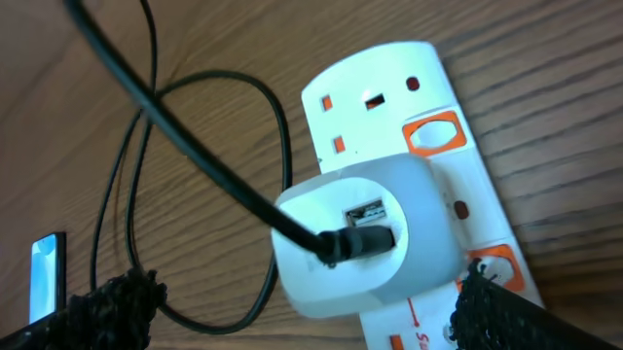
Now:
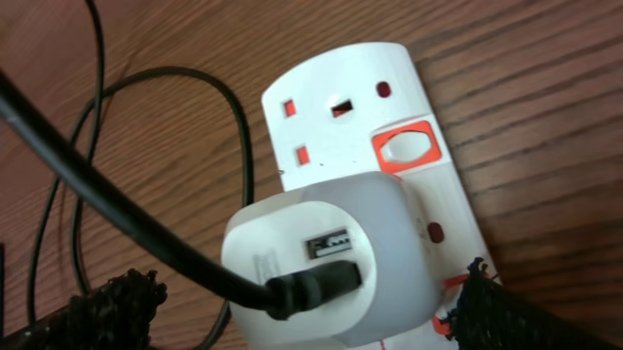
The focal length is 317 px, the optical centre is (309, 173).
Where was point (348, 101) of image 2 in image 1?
[381, 95]
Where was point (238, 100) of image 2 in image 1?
[278, 98]
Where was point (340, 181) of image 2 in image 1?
[375, 161]
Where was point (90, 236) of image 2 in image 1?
[142, 224]
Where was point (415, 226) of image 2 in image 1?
[442, 198]
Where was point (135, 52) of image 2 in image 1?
[183, 58]
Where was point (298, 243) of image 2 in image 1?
[339, 213]
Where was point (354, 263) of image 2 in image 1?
[389, 228]
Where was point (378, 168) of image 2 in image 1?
[408, 152]
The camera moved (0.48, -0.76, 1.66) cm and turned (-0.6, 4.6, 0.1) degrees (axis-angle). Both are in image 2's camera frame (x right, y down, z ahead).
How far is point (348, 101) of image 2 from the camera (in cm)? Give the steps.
Match in image 1: (381, 95)
Lens distortion: small
With the camera's turn undone = (381, 95) rotated by (0.6, -4.6, -0.1) degrees = (355, 93)
Disparity in y = 93 - 101 = -8 px, too small to triangulate
Estimated depth: about 12.5 cm
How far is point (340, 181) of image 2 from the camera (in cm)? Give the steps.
Match in image 1: (375, 161)
Lens distortion: small
With the camera's turn undone = (375, 161) rotated by (0.6, -4.6, -0.1) degrees = (349, 158)
Disparity in y = 158 - 181 = -23 px
Pixels from centre = 158 - 173 = -15 px
Depth = (focal length * move down - pixels from centre * move ahead) / disparity = (317 * (-0.76) - (-15) * 1.66) / (-23) = (-240.92 - (-24.9)) / (-23) = -216.02 / (-23) = 9.4 cm
